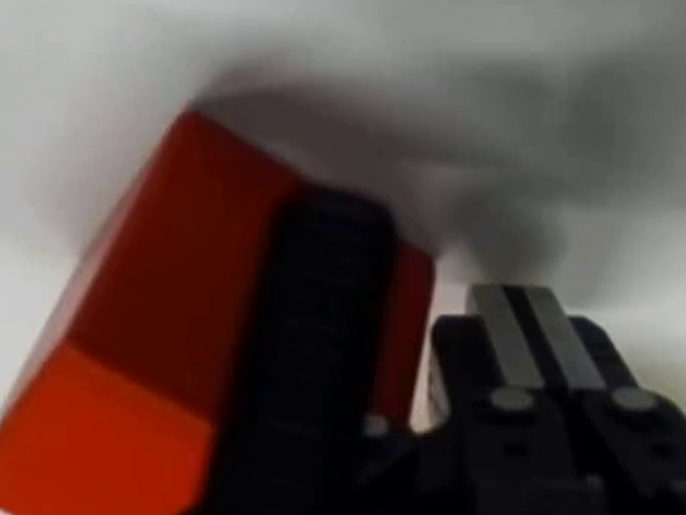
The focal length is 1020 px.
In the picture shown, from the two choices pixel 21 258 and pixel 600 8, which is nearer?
pixel 600 8

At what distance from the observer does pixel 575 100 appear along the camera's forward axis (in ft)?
0.48

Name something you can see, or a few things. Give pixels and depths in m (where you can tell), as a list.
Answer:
- red cube (106,447): 0.143 m
- dark bar (298,396)

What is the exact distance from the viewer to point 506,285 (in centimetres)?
16.7

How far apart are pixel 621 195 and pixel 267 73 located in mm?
58

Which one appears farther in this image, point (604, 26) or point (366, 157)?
point (366, 157)

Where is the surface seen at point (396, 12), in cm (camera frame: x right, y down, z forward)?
(0.8, -3.5, 14.3)

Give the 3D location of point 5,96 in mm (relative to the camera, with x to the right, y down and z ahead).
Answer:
(-56, -27, 167)

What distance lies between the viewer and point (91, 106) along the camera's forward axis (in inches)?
6.52

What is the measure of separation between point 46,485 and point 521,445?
0.252ft

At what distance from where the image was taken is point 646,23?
0.14 meters

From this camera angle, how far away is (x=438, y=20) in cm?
14.2

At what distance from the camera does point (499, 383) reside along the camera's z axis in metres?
0.14

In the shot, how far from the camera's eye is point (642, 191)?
0.514 ft

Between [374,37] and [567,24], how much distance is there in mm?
27

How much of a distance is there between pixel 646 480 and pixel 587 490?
0.01 meters

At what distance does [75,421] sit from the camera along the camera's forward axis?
0.462 ft

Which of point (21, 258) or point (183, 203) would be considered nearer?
point (183, 203)
